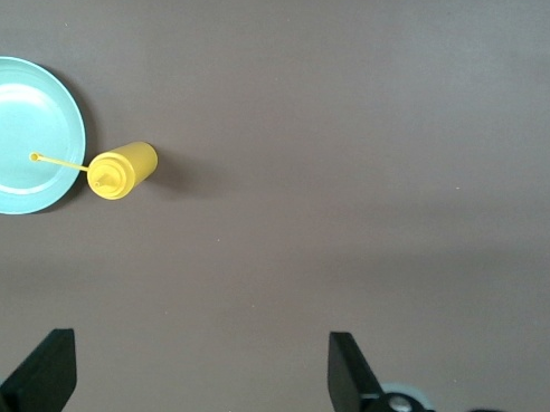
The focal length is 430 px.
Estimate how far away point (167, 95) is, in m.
0.552
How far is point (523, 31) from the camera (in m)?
0.529
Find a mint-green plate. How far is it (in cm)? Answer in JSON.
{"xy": [1, 109], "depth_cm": 55.3}
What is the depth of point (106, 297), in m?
0.604
